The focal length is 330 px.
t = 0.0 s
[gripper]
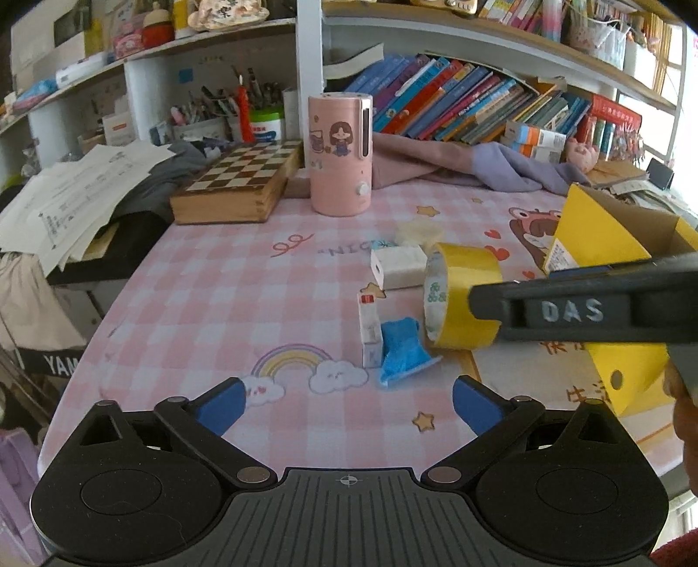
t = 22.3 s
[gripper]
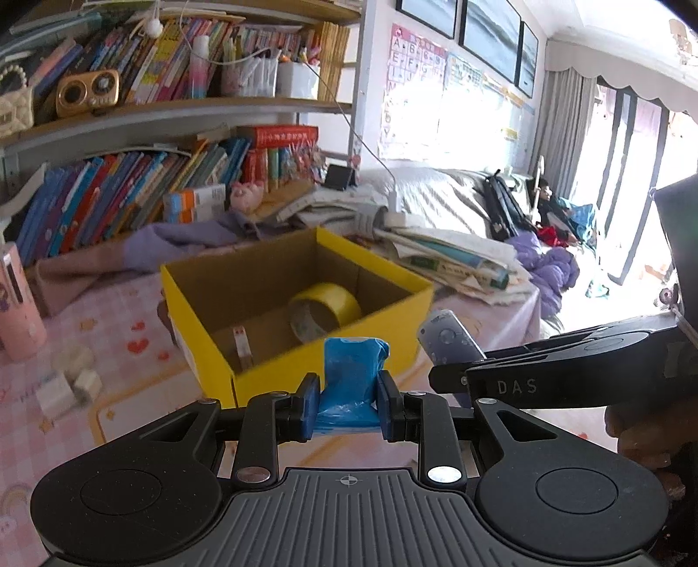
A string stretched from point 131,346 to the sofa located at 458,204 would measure 60.4 in.
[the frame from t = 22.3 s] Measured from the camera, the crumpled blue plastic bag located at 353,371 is 5.6 in away.
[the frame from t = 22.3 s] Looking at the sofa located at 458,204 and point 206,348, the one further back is the sofa located at 458,204.
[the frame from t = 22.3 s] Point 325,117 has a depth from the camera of 39.0 in.
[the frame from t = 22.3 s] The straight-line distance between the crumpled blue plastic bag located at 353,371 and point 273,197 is 28.8 in.
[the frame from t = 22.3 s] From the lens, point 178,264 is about 13.8 in away.
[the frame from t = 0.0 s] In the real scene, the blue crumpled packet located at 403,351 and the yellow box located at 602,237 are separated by 8.8 in, point to point.
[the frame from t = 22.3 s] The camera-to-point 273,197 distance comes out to 30.8 in.
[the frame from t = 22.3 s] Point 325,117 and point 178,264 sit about 34.4 in from each other.
